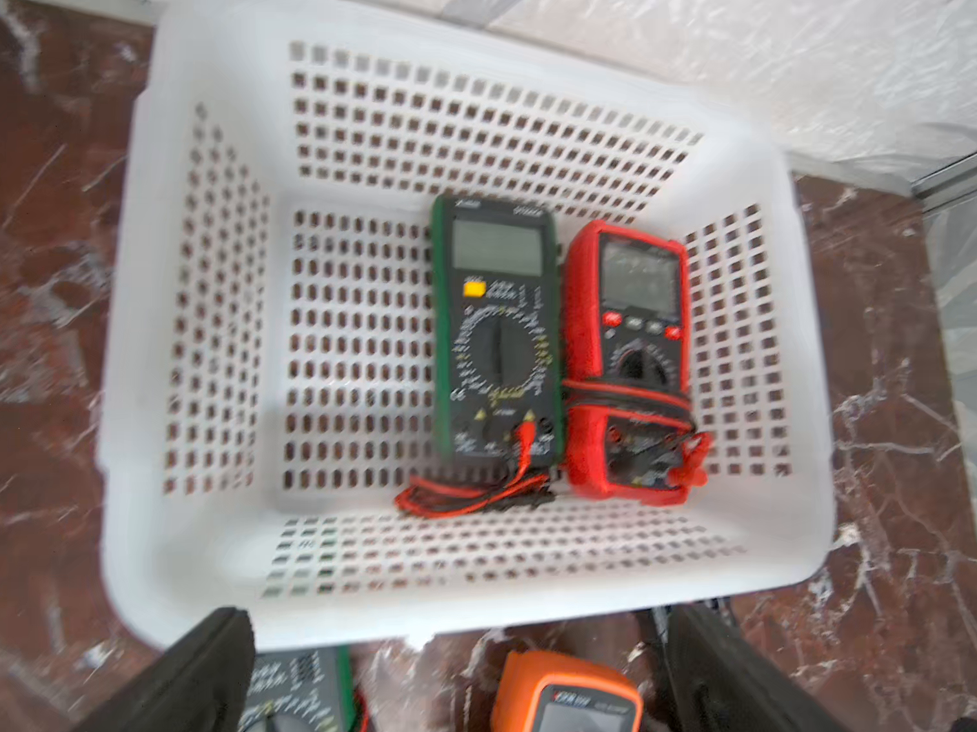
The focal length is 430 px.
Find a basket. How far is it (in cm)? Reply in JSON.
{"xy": [466, 600], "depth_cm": 18.0}
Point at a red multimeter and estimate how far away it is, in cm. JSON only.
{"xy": [630, 360], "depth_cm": 27.5}
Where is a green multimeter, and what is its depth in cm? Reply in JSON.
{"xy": [497, 333], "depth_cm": 27.8}
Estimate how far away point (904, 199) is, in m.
0.477
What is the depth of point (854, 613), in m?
0.371
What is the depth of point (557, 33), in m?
0.336
